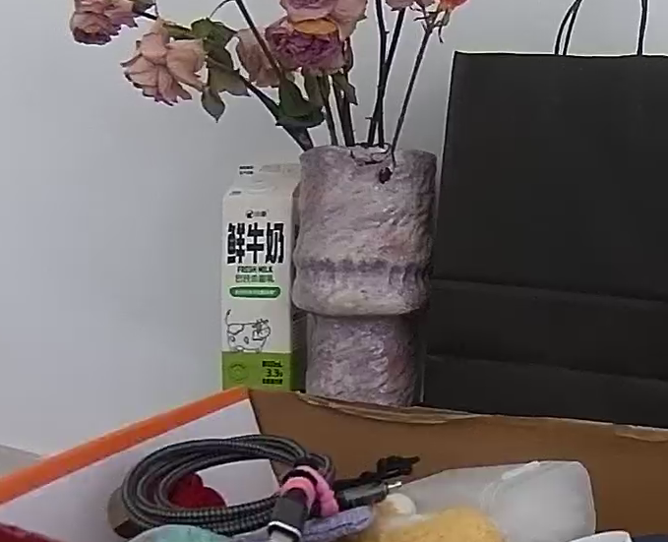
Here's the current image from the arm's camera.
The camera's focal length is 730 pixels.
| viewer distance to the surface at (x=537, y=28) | 26.7 inches |
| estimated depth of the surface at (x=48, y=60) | 39.1 inches |
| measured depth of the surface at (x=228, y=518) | 10.3 inches |
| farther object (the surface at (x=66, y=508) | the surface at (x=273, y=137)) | the surface at (x=273, y=137) |
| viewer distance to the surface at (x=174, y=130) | 34.8 inches |
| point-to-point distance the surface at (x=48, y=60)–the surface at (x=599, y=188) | 31.8 inches |
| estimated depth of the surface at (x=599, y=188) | 21.8 inches |
